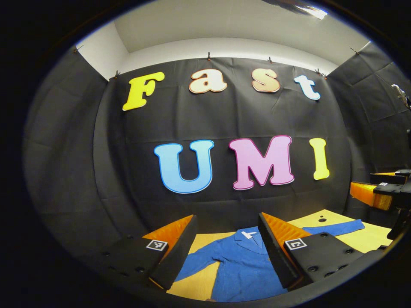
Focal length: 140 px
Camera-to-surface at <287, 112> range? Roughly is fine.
701 mm.
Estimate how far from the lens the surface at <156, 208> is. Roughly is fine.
747 mm.
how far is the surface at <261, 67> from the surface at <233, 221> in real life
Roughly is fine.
1191 mm.
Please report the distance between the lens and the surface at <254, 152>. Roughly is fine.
692 mm.
